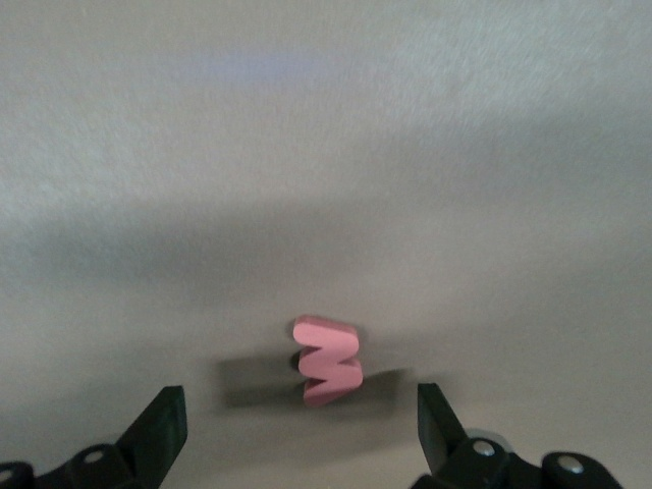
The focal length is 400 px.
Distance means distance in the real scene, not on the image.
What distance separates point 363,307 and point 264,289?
0.039 meters

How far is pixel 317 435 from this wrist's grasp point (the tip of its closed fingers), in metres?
0.022

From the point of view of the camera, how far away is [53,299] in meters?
0.154

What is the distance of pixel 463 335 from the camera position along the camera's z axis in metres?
0.158

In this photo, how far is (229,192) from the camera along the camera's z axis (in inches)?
5.73

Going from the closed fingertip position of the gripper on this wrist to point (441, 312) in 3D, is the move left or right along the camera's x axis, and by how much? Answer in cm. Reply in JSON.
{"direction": "right", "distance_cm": 5.6}

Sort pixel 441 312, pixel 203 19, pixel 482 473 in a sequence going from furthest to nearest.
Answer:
1. pixel 441 312
2. pixel 203 19
3. pixel 482 473

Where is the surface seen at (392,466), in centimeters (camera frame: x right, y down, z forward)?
(2.8, 9.6, 17.0)

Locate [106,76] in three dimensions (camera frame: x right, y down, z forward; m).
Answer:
(-0.078, -0.060, 0.137)

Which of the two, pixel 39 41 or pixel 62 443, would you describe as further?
pixel 62 443

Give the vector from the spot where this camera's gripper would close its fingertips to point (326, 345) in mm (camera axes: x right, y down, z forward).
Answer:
(10, -22, -13)

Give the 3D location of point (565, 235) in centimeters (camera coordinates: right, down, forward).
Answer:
(9.1, -0.4, 14.9)

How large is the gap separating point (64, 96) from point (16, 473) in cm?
11.8

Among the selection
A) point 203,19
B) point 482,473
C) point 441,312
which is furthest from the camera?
point 441,312

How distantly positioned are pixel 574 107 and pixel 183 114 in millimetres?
140

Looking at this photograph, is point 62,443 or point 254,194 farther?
point 62,443

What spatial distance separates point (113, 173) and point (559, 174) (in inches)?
6.48

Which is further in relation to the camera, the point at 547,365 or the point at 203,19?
the point at 547,365

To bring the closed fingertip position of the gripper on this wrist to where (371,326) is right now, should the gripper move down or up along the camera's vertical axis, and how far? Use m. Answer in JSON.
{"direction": "up", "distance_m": 0.028}

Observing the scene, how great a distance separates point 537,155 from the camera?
0.143 meters

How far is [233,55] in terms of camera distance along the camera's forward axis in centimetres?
13.6

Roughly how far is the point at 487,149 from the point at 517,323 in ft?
0.229

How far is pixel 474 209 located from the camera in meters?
0.147

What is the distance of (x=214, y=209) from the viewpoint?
14.7 cm

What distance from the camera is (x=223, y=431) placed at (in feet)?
0.546

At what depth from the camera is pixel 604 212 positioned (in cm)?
14.7

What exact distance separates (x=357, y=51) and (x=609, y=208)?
0.362 feet
